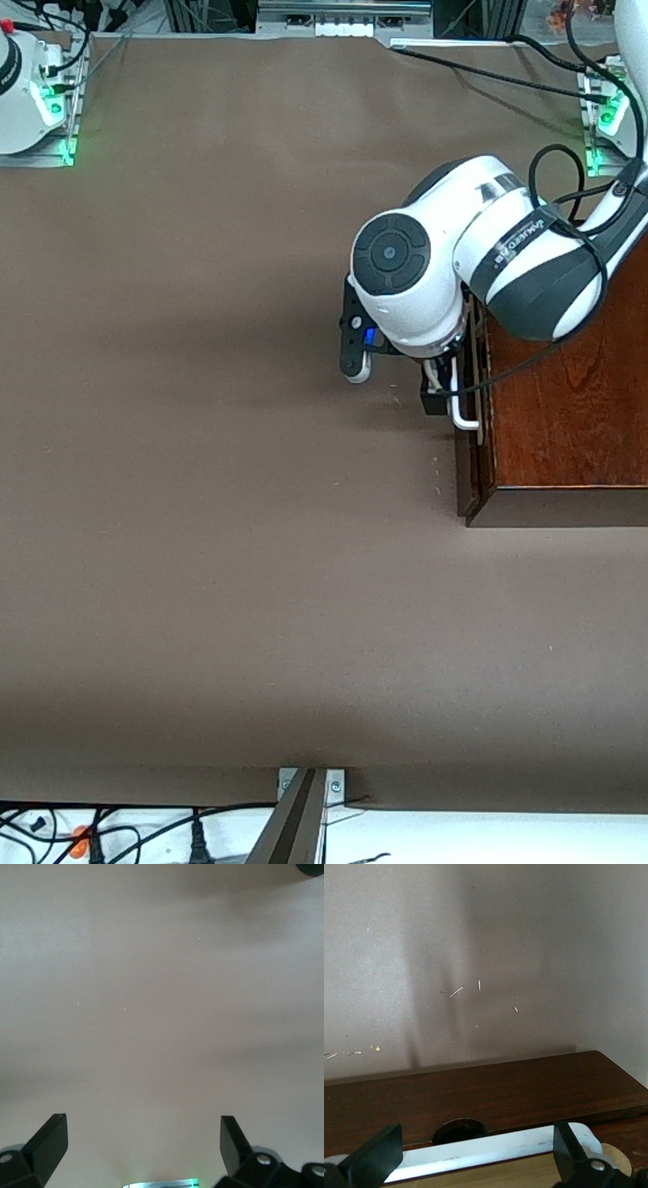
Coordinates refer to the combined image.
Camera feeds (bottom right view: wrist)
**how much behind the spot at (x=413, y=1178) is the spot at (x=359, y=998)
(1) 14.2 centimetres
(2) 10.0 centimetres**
2

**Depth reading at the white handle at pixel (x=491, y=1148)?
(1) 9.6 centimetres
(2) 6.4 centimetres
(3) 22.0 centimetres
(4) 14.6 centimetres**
4

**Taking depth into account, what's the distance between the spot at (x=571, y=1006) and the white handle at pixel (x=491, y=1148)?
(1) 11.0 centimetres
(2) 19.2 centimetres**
2

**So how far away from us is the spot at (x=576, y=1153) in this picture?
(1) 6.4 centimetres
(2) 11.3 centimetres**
2

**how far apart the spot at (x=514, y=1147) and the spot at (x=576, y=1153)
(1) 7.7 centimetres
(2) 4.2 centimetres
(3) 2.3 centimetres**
2

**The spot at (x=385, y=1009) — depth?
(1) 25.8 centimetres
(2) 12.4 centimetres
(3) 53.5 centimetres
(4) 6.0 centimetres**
1

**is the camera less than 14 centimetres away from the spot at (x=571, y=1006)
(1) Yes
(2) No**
2

